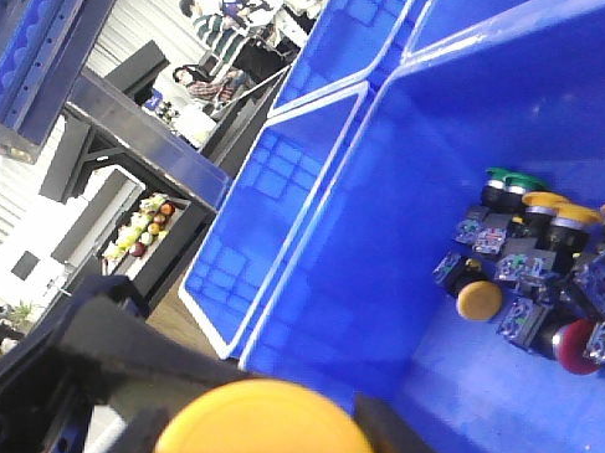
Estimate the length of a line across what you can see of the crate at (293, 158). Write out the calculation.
Physical span ≈ 32.6 cm
Opposite edges: (203, 331), (325, 98)
Span in the image = √((325 - 203)² + (331 - 98)²) = 263 px
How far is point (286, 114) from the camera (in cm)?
89.5
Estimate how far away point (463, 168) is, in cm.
59.3
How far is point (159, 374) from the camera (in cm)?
16.4
